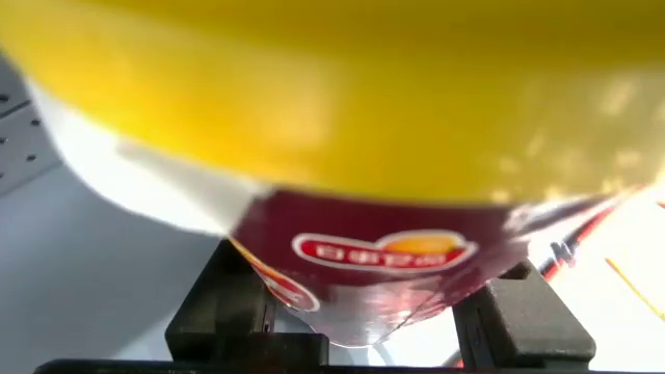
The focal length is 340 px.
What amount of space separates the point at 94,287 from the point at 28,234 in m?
0.06

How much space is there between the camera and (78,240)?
0.21 metres

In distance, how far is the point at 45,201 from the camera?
0.740 feet

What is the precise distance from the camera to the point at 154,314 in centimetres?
20.4

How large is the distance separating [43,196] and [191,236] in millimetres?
106

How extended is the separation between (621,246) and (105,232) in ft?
1.03

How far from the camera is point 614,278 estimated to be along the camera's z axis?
20.2 centimetres

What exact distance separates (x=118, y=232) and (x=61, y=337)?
6.6 centimetres

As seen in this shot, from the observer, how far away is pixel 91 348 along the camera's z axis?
7.76 inches

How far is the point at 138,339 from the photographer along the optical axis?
200 mm

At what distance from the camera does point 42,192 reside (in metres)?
0.23

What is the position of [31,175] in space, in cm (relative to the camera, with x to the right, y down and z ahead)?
(-20.4, -1.2, 23.3)

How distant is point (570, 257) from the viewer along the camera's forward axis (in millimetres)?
194

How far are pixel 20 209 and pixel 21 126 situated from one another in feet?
0.18

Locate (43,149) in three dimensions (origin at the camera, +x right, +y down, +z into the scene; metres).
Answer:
(-0.198, -0.030, 0.235)

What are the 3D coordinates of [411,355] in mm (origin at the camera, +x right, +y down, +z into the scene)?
(46, 92, 190)

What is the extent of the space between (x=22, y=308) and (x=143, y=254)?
0.07 meters

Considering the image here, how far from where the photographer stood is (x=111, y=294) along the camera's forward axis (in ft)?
0.67
